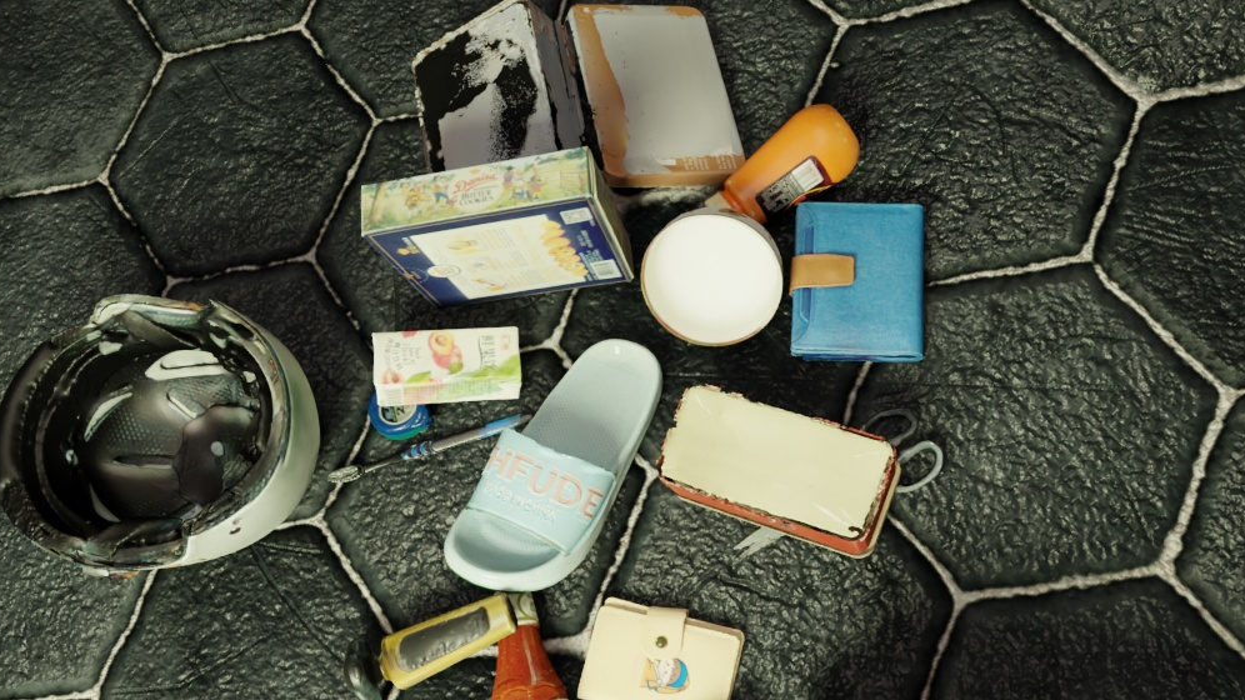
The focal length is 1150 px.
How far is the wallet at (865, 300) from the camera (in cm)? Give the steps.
Opposite edges: (857, 203), (857, 361)
True span across the view ≈ 12.8 cm
Span in pixels = 361 - 203 = 158 px
Distance = focal length × true span / span in pixels = 1150 × 12.8 / 158 = 93.2 cm
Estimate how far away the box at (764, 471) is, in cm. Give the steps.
Opposite edges: (668, 429), (890, 503)
True span across the view ≈ 17.8 cm
Span in pixels = √((890 - 668)² + (503 - 429)²) = 234 px
Distance = focal length × true span / span in pixels = 1150 × 17.8 / 234 = 87.5 cm
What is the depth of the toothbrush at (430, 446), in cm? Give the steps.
Opposite edges: (328, 480), (530, 415)
True span across the view ≈ 18.2 cm
Span in pixels = √((530 - 328)² + (480 - 415)²) = 212 px
Distance = focal length × true span / span in pixels = 1150 × 18.2 / 212 = 98.7 cm
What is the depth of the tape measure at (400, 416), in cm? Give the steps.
Opposite edges: (368, 414), (432, 424)
True span across the view ≈ 5.6 cm
Span in pixels = √((432 - 368)² + (424 - 414)²) = 65 px
Distance = focal length × true span / span in pixels = 1150 × 5.6 / 65 = 99.1 cm
